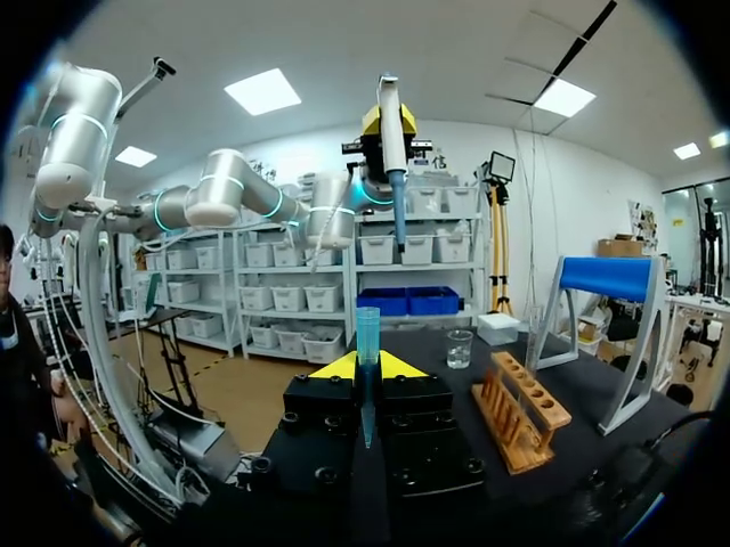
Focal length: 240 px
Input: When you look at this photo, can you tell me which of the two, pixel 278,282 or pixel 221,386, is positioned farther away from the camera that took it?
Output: Pixel 278,282 is further away.
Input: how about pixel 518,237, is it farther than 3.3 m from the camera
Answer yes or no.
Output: no
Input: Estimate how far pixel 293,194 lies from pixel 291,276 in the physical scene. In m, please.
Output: They're about 0.90 m apart.
